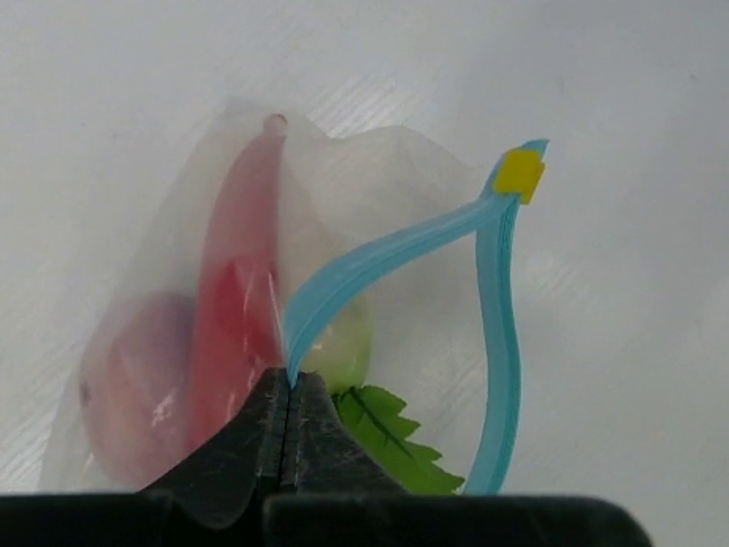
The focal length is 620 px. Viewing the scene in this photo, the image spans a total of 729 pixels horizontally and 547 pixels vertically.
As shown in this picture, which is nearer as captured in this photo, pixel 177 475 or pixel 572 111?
pixel 177 475

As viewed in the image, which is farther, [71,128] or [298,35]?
[298,35]

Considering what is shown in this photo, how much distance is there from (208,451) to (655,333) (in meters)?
0.308

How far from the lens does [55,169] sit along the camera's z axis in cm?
27.3

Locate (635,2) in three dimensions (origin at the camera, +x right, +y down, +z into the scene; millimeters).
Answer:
(147, -147, 356)

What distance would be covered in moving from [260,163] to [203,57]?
58mm

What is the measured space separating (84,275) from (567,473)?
260mm

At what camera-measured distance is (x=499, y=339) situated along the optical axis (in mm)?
318

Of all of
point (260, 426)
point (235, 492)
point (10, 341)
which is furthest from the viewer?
point (10, 341)

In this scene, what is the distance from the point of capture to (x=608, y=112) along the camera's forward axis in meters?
0.345

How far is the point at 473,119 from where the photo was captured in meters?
0.325

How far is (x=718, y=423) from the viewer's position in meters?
0.346

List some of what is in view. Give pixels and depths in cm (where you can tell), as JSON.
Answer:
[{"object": "bag", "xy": [169, 279], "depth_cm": 28.0}, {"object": "zipper", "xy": [392, 243]}]

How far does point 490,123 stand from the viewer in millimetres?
328

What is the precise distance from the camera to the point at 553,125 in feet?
1.105

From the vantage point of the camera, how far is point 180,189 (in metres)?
0.285

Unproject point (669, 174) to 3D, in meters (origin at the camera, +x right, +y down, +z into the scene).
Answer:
(0.166, -0.053, 0.352)

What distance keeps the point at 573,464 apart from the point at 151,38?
29.8cm
